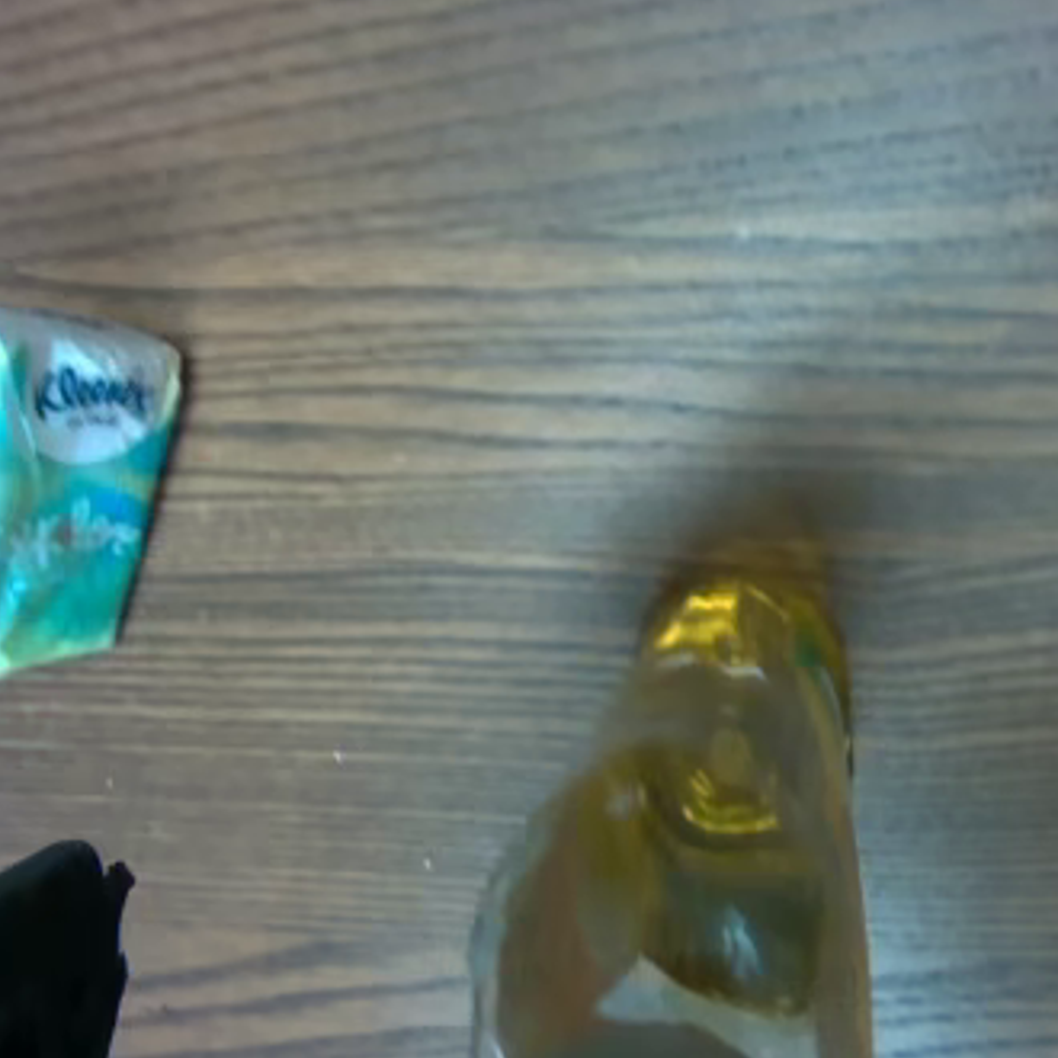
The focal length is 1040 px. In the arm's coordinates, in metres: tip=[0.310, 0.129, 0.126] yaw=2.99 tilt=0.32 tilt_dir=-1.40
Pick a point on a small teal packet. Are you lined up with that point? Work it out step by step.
Small teal packet: at (33, 395)
Going straight down, the gripper lands at: (735, 607)
Offset right in the image: about -0.132 m
Offset up in the image: about 0.045 m
Image right, in the arm's axes = (cos(yaw), sin(yaw)) = (cos(2.99), sin(2.99)) = (-0.989, 0.151)
Image up, in the arm's axes = (-sin(yaw), cos(yaw)) = (-0.151, -0.989)
Move = offset right * image right + offset up * image up = -0.132 * (-0.989, 0.151) + 0.045 * (-0.151, -0.989) = (0.124, -0.064) m
New position = tip + move = (0.310, 0.129) + (0.124, -0.064) = (0.434, 0.065) m
Length of the move = sqrt(0.124^2 + (-0.064)^2) = 0.140 m
Lined up (within 0.02 m)? 0.140 >= 0.02, so no
